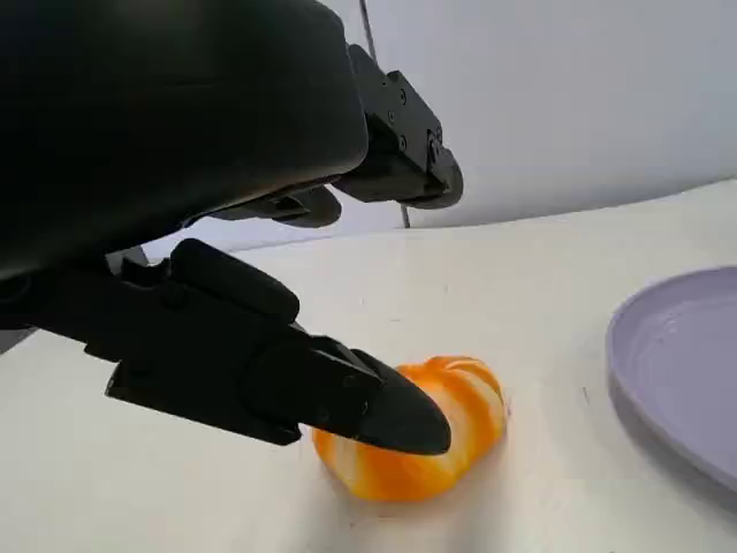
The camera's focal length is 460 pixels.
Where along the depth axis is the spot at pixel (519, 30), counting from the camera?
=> The spot at pixel (519, 30) lies at roughly 422 mm from the camera.
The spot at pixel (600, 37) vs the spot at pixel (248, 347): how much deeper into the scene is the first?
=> The range offset of the spot at pixel (600, 37) beyond the spot at pixel (248, 347) is 327 mm.
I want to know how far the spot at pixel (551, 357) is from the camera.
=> Looking through the camera, the spot at pixel (551, 357) is about 305 mm away.
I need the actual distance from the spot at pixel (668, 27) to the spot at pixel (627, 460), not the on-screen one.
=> Measured point to point, the spot at pixel (668, 27) and the spot at pixel (627, 460) are 395 mm apart.
